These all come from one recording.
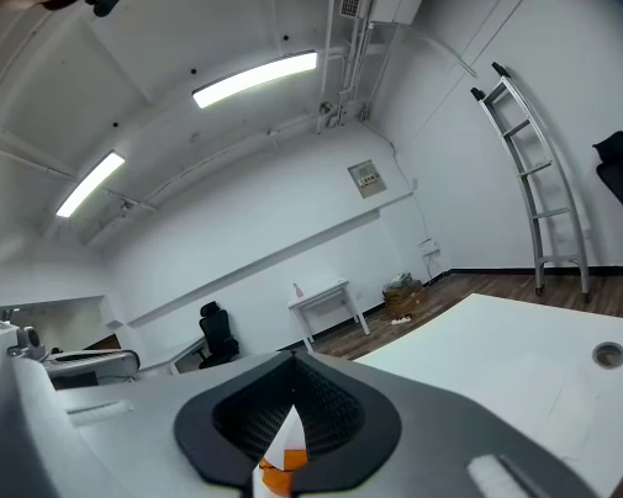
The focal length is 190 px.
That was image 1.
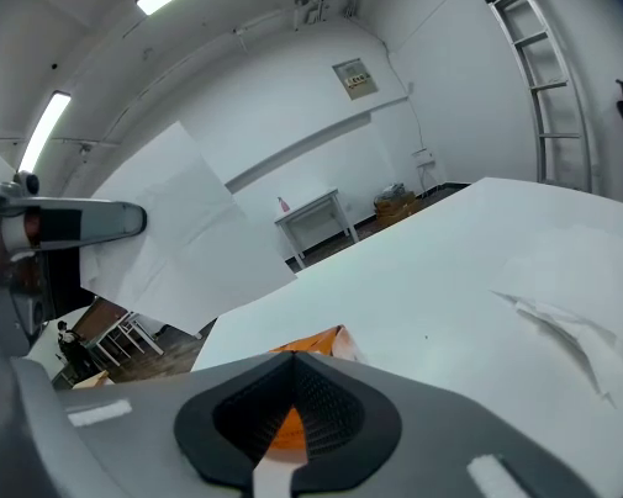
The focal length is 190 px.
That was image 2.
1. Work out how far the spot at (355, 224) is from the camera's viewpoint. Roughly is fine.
About 2.5 meters.
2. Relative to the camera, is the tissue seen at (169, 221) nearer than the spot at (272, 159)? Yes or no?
Yes.
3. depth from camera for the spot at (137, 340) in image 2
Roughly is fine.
About 2.5 meters.
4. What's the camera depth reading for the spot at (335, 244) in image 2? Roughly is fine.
About 2.5 meters.
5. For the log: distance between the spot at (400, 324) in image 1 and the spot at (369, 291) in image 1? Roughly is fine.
About 0.7 meters.
